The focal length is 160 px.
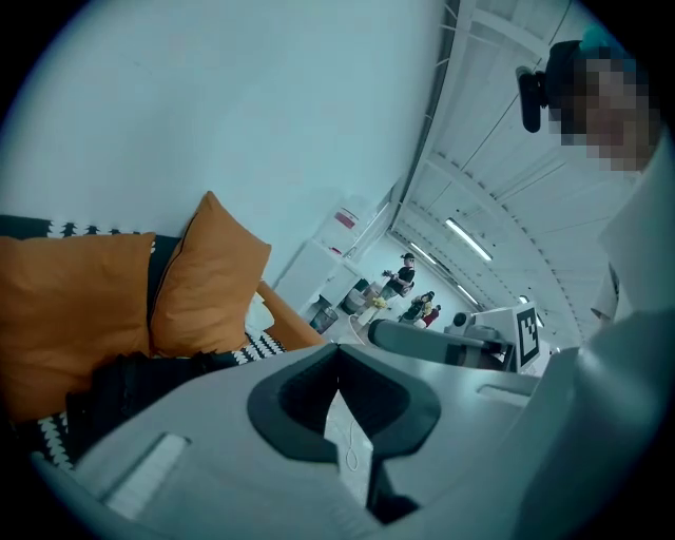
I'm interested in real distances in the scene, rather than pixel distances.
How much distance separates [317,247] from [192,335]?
36.17 inches

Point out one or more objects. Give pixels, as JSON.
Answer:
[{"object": "backpack", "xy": [127, 385]}]

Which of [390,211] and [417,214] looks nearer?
[417,214]

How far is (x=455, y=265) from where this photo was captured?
477.2 centimetres

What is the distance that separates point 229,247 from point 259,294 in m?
0.341

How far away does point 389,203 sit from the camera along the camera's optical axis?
374.1 cm

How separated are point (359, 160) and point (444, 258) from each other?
531.5cm

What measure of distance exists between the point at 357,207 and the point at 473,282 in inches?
236.31

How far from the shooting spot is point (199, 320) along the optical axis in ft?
1.311

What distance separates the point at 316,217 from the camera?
1120 mm

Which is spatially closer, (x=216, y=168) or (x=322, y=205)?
(x=216, y=168)

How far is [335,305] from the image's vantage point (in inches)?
89.81

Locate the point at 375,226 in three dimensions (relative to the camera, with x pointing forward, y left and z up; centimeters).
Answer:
(406.8, -109.1, 110.4)

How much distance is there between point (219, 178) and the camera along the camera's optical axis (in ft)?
1.329

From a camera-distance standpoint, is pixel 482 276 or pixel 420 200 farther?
pixel 482 276

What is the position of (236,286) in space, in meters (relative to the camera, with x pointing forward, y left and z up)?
(0.538, 0.368, -0.070)

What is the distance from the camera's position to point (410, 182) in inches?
104.39

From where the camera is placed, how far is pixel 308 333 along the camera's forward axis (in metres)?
0.725
